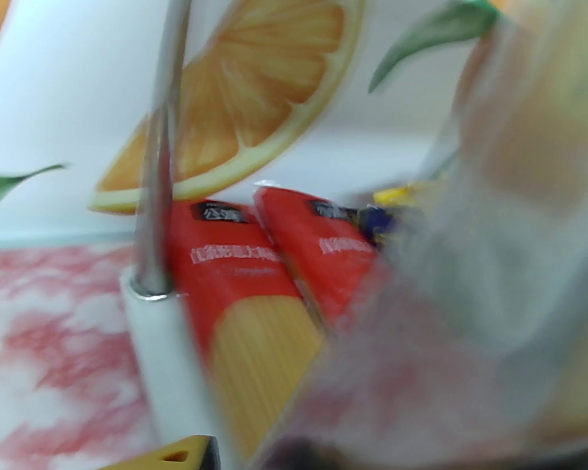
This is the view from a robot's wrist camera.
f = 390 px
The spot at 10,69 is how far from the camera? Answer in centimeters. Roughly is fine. Roughly 23 centimeters from the viewpoint.
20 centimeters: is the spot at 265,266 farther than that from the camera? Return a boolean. true
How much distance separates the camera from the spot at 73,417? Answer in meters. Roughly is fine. That's 0.21 meters.
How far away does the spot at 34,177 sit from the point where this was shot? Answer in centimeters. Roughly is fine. Approximately 30 centimeters.
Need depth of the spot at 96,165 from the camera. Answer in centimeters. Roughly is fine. That's 32 centimeters.
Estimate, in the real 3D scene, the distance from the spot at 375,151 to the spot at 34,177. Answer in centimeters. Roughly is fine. I get 35 centimeters.
